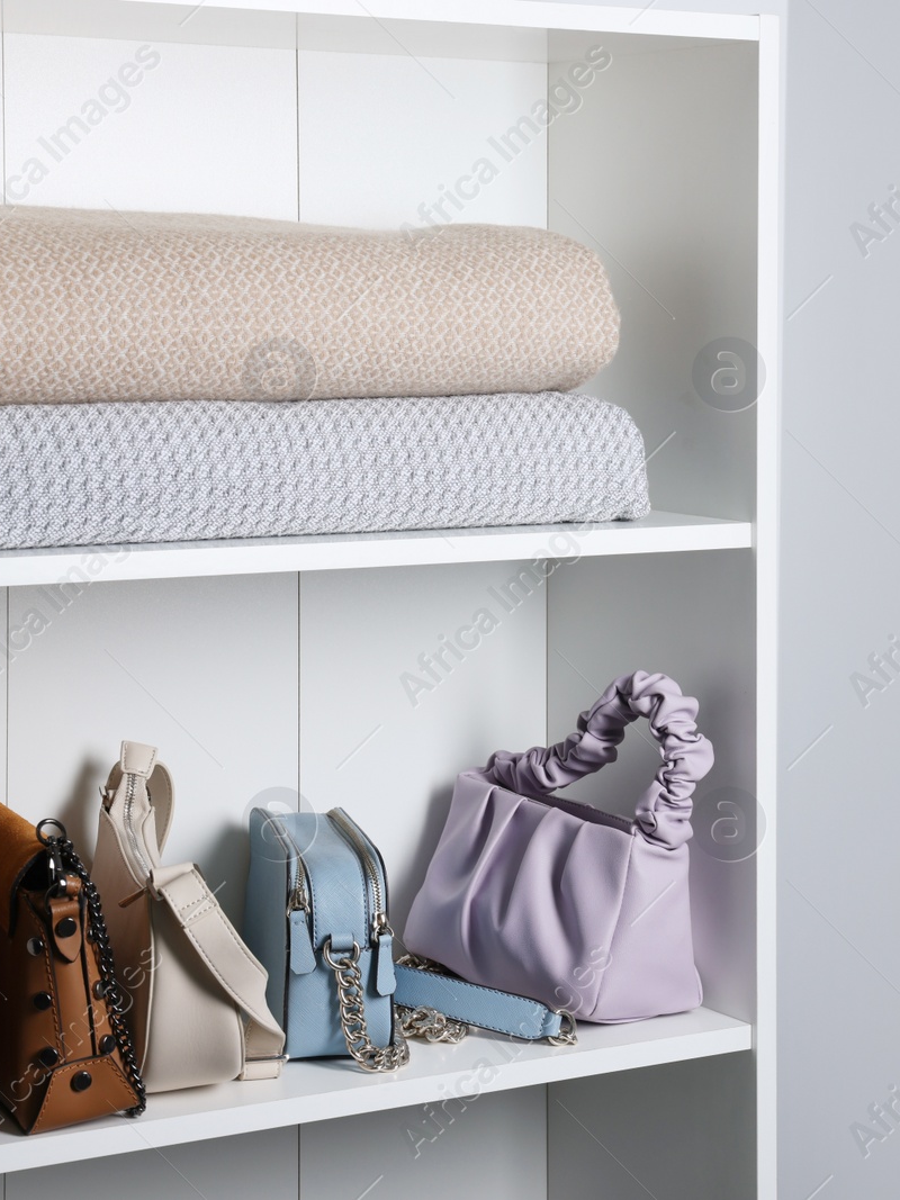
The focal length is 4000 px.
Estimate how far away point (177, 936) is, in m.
2.742
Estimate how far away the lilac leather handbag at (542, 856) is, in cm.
288.5
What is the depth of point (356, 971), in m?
2.835
